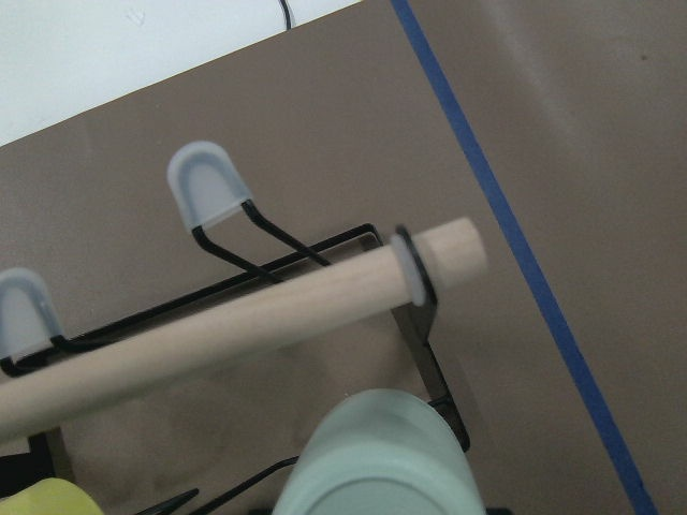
[request] What's the camera's distance to the spot at pixel 152,17, in cm? Reply in plain English.
[reply] The spot at pixel 152,17 lies at roughly 48.9 centimetres from the camera.
[request] Tell me the distance from the camera to the spot at pixel 421,435. (Unit: cm) Reply in plain English.
[reply] The distance between the lens and the spot at pixel 421,435 is 14.3 centimetres.
[request] Please compare the spot at pixel 551,382 and the spot at pixel 45,237 and say which is nearer to the camera. Reply in plain English.
[reply] From the camera's viewpoint, the closer of the spot at pixel 551,382 and the spot at pixel 45,237 is the spot at pixel 551,382.
[request] Who's closer to the camera, the spot at pixel 94,160 or the spot at pixel 33,18? Reply in plain English.
[reply] From the camera's viewpoint, the closer of the spot at pixel 94,160 and the spot at pixel 33,18 is the spot at pixel 94,160.
